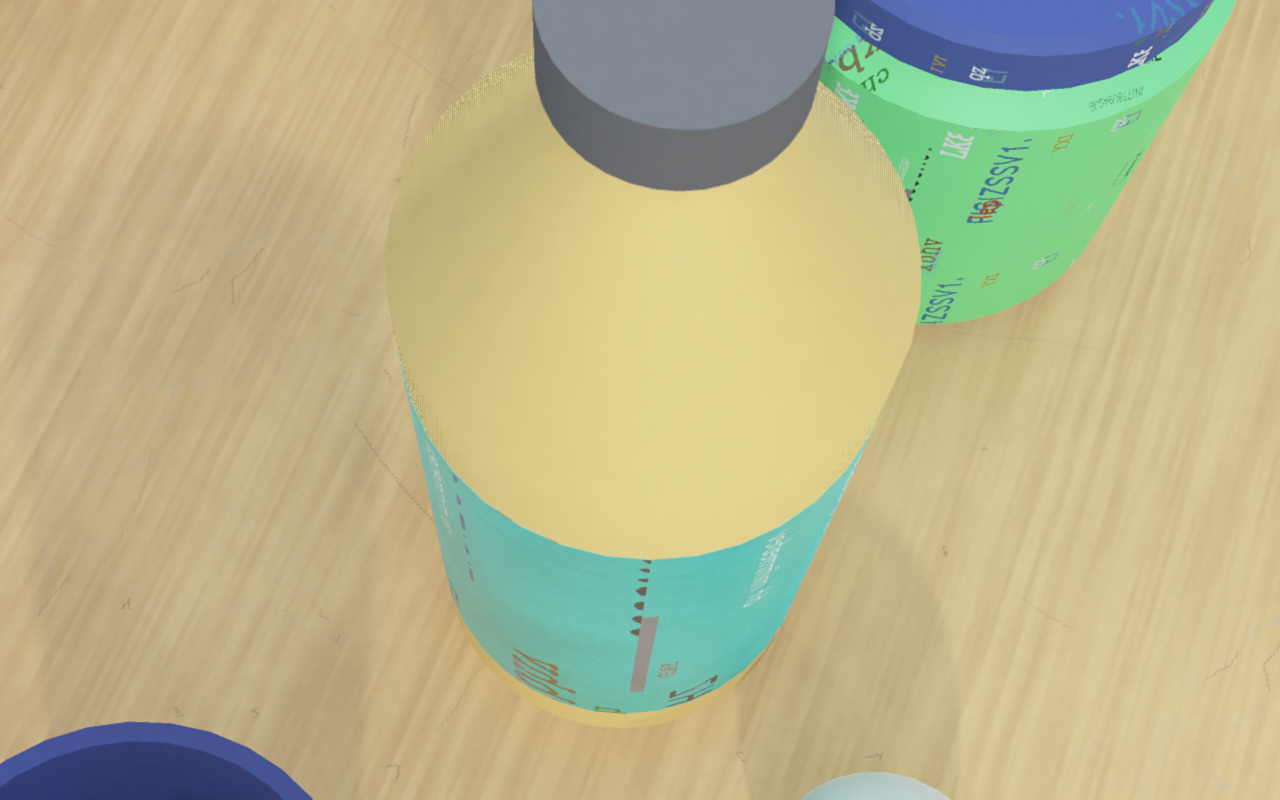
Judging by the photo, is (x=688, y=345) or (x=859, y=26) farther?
(x=859, y=26)

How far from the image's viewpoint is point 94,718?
35.9 centimetres

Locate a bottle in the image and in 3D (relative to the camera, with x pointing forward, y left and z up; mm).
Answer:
[645, 341], at (212, -1, 7)

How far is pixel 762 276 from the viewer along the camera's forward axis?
210 mm

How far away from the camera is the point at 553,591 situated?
0.900 feet

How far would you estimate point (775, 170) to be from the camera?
0.20 meters

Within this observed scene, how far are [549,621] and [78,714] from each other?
11.8 centimetres

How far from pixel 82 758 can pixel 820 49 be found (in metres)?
0.17

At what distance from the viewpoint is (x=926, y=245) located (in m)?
0.35

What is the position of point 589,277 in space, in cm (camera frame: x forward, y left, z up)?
(20.8, 0.6, 1.4)

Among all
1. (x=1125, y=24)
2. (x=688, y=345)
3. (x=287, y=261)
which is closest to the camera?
(x=688, y=345)

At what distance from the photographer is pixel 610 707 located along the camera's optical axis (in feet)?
1.13

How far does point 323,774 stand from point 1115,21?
19.8 centimetres

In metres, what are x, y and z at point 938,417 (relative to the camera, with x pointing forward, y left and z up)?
(0.388, -0.062, -0.004)

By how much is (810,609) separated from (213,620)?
118 mm

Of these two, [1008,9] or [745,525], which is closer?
[745,525]

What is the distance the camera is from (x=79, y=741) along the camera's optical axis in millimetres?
282

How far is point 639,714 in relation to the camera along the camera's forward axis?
0.35 meters
